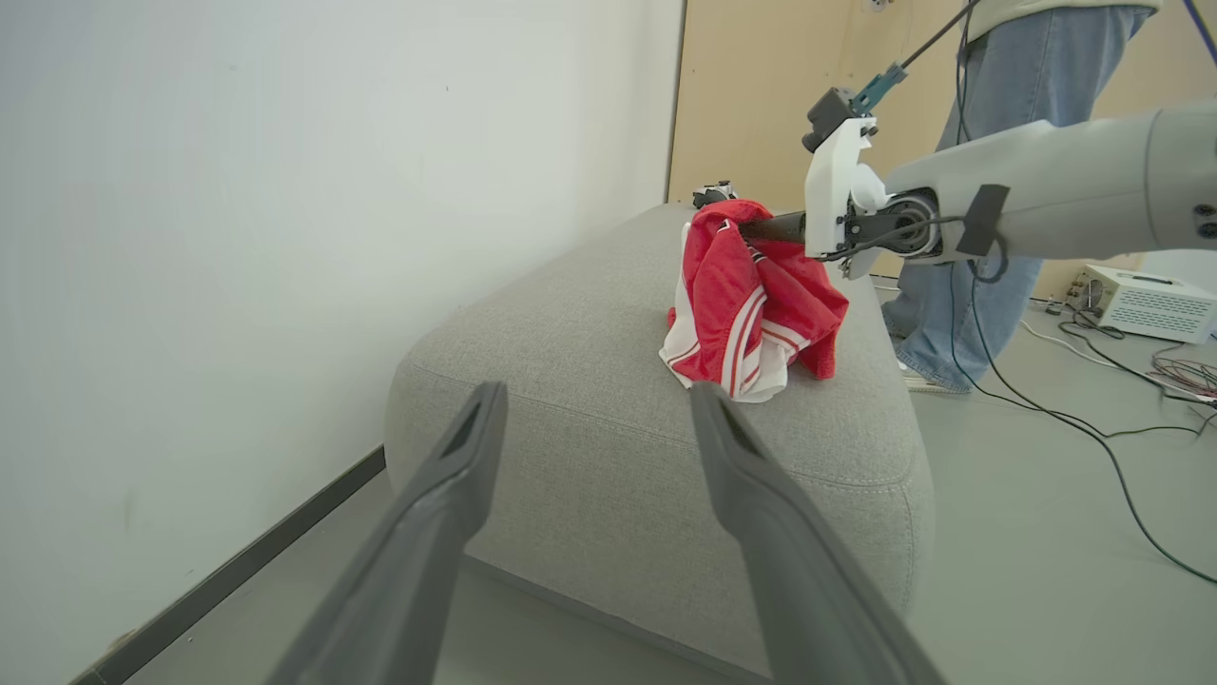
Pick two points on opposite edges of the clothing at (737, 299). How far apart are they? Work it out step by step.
Actual span ≈ 15.9 cm
Edges: (676, 288), (842, 320)
Apparent span = √((842 − 676)² + (320 − 288)²) = 169 px
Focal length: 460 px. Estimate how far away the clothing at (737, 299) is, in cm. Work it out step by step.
Distance from the camera = focal length × actual span / apparent span = 460 × 15.9 / 169 = 43.3 cm
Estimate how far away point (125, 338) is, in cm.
47.4
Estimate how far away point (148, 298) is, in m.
0.487
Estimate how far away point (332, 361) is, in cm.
72.1
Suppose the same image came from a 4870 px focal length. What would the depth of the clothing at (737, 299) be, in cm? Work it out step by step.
Distance from the camera = focal length × actual span / apparent span = 4870 × 15.9 / 169 = 458.2 cm
